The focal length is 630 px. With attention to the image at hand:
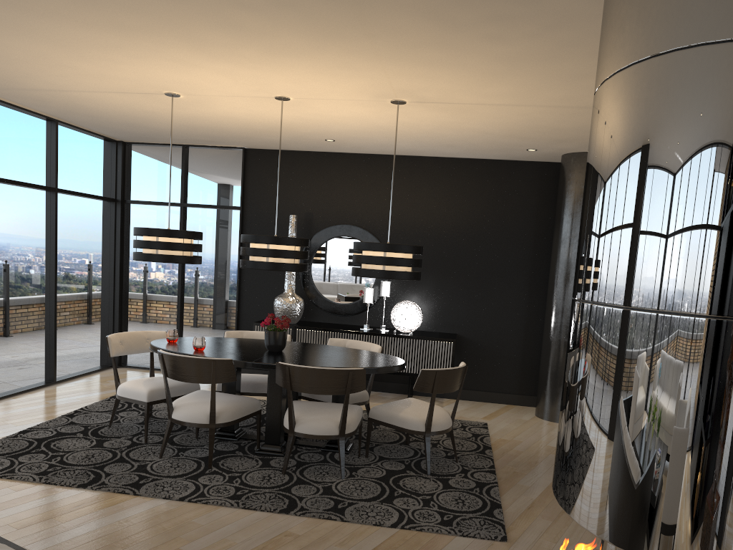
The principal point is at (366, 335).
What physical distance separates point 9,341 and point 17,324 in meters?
0.19

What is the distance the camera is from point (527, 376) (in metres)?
7.20

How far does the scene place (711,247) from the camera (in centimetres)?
140

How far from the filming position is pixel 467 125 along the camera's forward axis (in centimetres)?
540

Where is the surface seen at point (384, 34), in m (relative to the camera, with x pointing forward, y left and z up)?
(3.33, -0.10, 1.59)

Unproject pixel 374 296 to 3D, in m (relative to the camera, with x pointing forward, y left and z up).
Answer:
(7.34, -0.09, 0.46)

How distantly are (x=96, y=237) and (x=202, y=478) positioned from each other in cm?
423

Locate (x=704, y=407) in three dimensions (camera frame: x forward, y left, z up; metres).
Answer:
(1.44, -0.77, -0.16)

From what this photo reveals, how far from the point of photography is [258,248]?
4757 millimetres

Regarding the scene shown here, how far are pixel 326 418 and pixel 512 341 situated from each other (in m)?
3.37

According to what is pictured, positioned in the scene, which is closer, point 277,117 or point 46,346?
point 277,117

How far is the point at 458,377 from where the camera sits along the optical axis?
472 cm

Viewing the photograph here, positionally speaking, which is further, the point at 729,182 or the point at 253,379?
the point at 253,379

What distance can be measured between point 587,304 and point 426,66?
104 inches

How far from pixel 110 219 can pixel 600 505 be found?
7236 mm

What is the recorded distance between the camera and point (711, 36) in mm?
1375

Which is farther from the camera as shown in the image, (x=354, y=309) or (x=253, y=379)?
(x=354, y=309)

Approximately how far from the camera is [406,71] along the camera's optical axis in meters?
3.96

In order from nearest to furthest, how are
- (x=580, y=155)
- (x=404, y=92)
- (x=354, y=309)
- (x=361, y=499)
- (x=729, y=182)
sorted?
1. (x=729, y=182)
2. (x=361, y=499)
3. (x=404, y=92)
4. (x=580, y=155)
5. (x=354, y=309)

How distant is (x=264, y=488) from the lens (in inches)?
164

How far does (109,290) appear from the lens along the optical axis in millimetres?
7684

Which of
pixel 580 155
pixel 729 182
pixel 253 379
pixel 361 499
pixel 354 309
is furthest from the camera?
pixel 354 309

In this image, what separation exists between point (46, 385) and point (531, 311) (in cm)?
528
